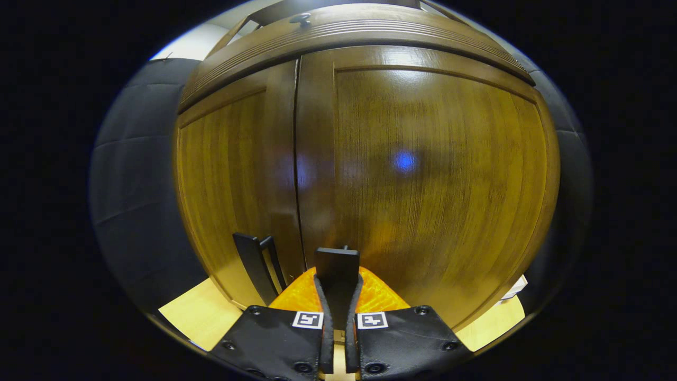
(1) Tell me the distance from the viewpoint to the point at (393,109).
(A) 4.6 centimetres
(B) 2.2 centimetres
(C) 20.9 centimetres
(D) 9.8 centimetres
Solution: (D) 9.8 centimetres
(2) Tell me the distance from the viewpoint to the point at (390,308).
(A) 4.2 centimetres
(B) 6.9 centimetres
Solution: (B) 6.9 centimetres
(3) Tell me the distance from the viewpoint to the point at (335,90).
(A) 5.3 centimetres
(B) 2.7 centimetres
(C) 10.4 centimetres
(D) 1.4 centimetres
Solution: (C) 10.4 centimetres
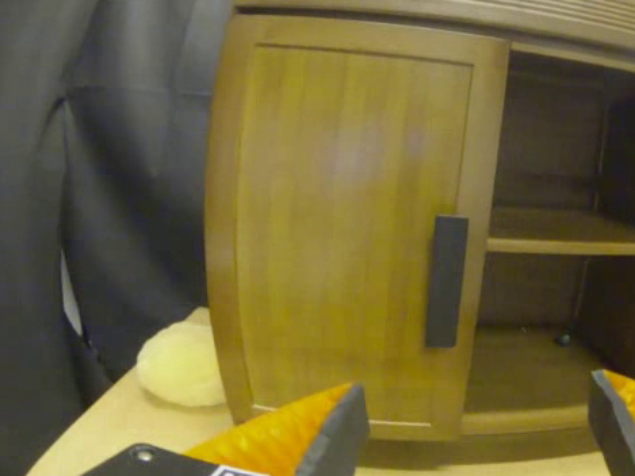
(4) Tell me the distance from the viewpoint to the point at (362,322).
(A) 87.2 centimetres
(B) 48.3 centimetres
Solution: (B) 48.3 centimetres
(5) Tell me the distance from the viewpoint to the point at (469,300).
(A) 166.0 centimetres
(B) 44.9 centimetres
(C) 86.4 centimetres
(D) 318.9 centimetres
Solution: (B) 44.9 centimetres
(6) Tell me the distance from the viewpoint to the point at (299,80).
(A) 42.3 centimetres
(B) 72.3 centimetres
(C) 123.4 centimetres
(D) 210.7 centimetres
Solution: (A) 42.3 centimetres
